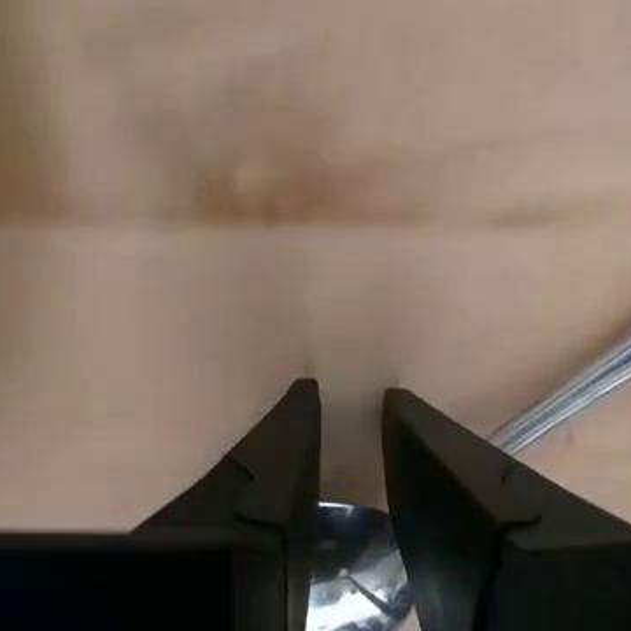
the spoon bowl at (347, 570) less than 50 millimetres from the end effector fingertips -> yes
